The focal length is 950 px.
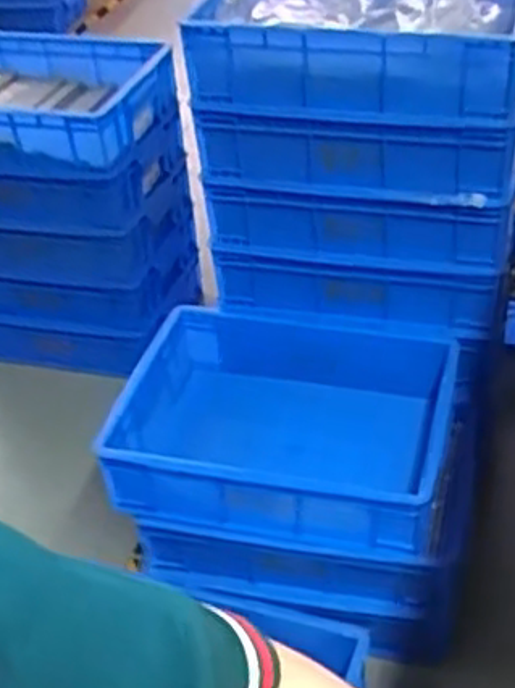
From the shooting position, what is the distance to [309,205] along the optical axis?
1.21 meters

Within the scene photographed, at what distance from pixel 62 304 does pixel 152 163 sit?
29.2cm

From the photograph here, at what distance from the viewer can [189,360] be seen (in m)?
1.34

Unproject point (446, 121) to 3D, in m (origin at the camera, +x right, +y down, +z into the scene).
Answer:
(0.218, -0.257, 1.083)

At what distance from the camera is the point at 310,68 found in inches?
43.53

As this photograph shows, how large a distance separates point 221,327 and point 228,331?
0.01 m

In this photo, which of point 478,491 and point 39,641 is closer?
point 39,641

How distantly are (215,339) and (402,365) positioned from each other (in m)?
0.27

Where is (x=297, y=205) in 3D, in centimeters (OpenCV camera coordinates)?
(5.2, -17.7, 121.4)

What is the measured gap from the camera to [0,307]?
5.573 feet

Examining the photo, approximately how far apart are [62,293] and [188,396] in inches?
16.19

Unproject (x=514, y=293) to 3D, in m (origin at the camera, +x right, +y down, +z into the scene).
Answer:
(0.496, -0.098, 1.804)

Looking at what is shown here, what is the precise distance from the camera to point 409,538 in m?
1.09

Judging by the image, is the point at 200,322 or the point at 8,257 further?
the point at 8,257

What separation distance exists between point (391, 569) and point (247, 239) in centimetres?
46.3

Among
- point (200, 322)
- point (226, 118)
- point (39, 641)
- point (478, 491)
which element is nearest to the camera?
point (39, 641)

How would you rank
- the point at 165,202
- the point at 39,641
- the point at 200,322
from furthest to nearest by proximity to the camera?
the point at 165,202, the point at 200,322, the point at 39,641

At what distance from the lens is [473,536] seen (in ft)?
4.90

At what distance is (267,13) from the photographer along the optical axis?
3.931ft

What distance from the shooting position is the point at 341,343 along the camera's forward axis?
4.294 feet

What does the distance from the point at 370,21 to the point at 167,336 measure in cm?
49.8

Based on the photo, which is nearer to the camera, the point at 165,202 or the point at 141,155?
the point at 141,155

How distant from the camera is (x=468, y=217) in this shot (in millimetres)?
1153
